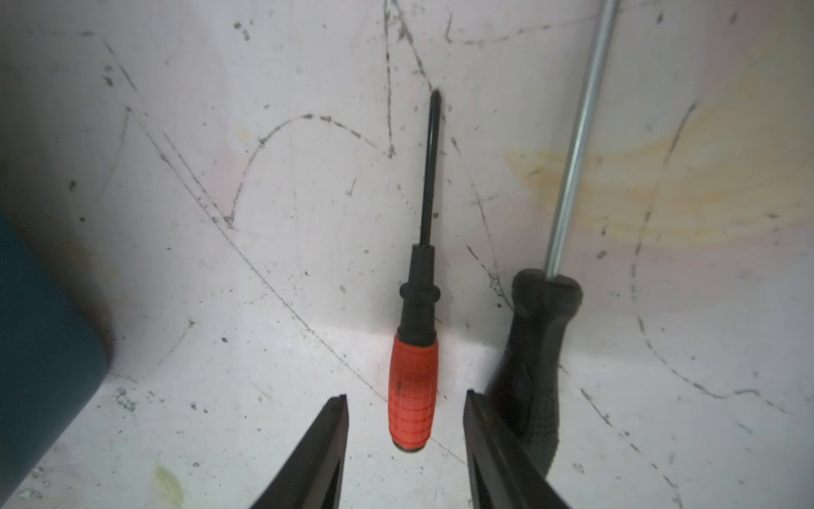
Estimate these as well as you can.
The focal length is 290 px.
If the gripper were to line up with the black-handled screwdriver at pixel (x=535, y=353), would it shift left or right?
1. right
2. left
1. right
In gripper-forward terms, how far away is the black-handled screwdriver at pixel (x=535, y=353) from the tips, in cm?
0.8 centimetres
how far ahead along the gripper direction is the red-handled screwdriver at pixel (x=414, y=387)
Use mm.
9 millimetres
